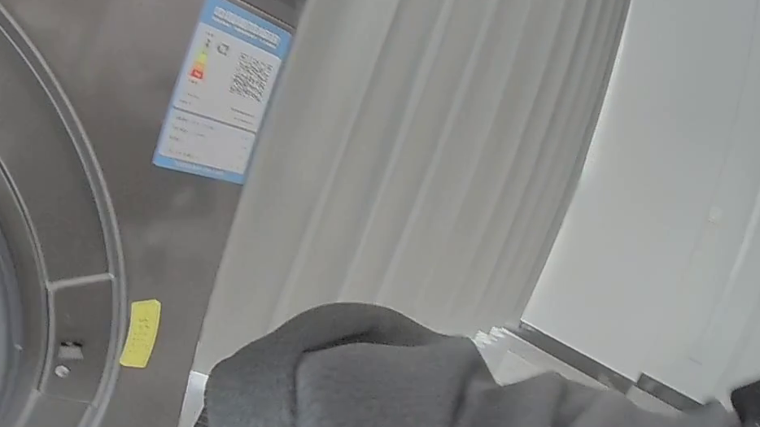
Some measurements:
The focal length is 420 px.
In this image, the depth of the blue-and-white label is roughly 10.1 inches.
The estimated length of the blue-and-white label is 4.3 inches.
